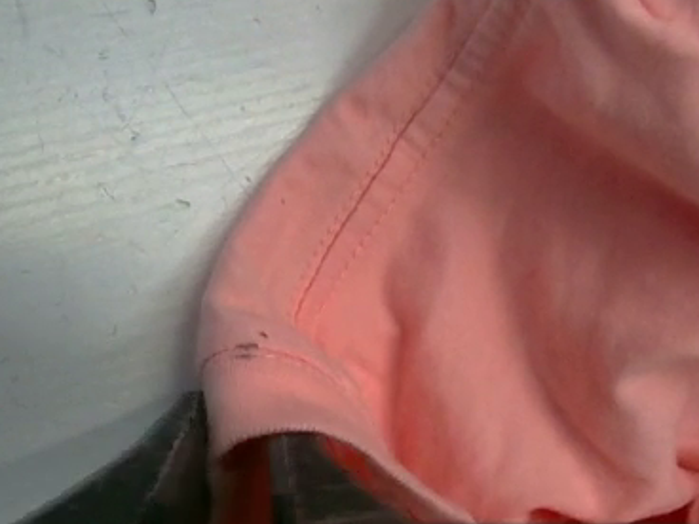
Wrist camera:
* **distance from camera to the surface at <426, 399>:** 6.2 in.
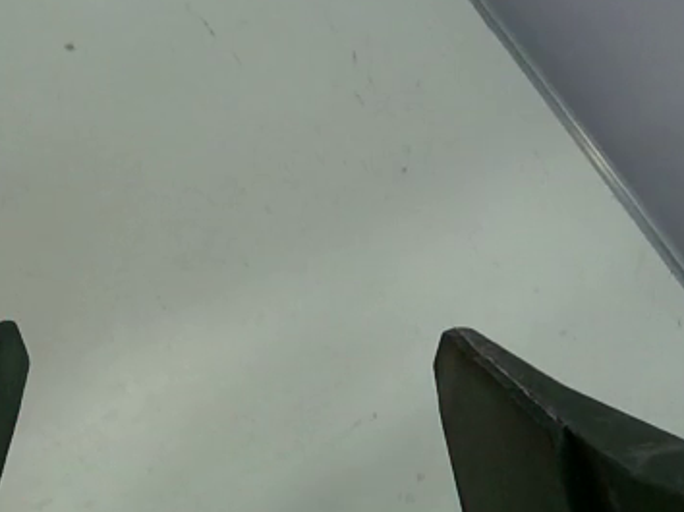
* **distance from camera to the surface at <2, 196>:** 17.3 in.
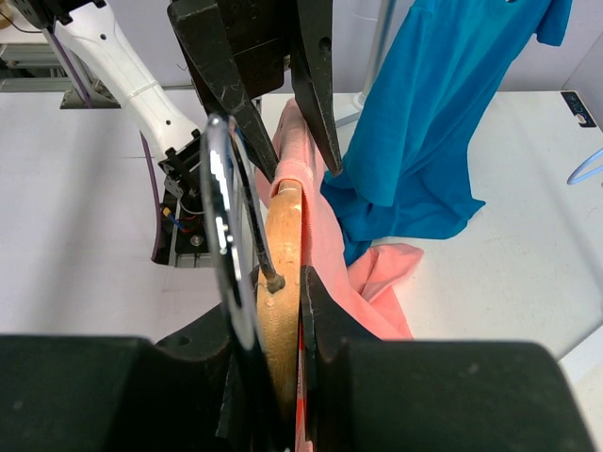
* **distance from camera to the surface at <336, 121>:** 29.1 in.
